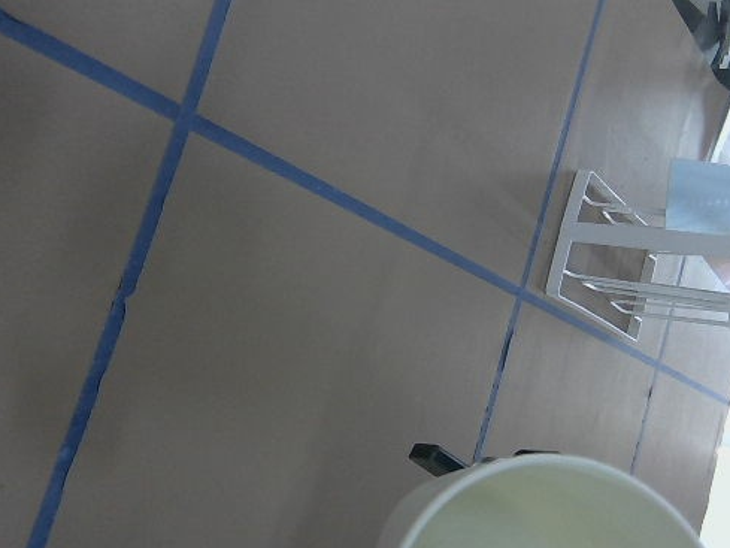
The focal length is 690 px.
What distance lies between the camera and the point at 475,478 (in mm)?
208

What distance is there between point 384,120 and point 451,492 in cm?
33.0

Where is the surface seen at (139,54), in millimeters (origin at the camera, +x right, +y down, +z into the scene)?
(-113, -110, 342)

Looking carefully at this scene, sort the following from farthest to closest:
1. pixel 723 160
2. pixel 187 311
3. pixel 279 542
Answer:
pixel 723 160 > pixel 279 542 > pixel 187 311

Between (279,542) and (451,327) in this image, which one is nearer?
(279,542)

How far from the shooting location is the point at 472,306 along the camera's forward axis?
600 millimetres

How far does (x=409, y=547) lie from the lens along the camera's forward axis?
0.598ft

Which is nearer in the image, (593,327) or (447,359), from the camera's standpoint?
(447,359)

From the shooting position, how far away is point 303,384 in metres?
0.463

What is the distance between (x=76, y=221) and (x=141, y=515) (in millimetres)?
169

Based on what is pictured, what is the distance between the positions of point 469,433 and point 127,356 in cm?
35.7

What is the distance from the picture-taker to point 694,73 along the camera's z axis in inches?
35.78

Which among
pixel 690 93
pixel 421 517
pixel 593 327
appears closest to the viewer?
pixel 421 517

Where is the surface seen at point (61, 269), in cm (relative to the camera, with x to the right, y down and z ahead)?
(-14.6, -0.2, 32.9)

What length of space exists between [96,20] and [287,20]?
0.397 feet

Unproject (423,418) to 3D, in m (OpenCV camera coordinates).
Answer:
(0.047, 0.118, 0.571)

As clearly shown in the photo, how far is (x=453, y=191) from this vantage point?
555mm

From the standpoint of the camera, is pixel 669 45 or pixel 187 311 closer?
pixel 187 311

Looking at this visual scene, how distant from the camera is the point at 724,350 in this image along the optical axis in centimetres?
118.4

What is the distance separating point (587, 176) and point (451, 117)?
22.9cm

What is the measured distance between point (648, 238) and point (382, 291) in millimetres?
281

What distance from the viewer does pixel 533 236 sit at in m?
0.661

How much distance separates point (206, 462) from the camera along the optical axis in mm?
412
